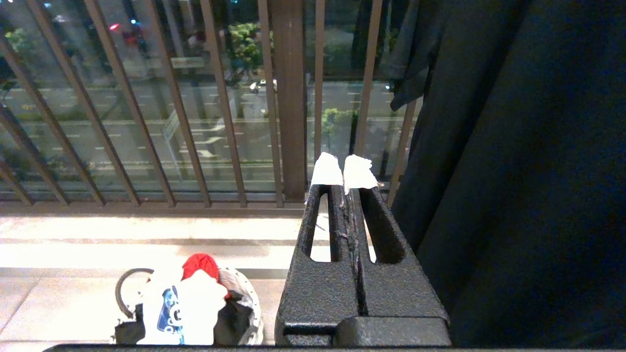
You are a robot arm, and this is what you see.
Please report the distance between the lens and pixel (179, 337). A rough figure will do. -> About 69 cm.
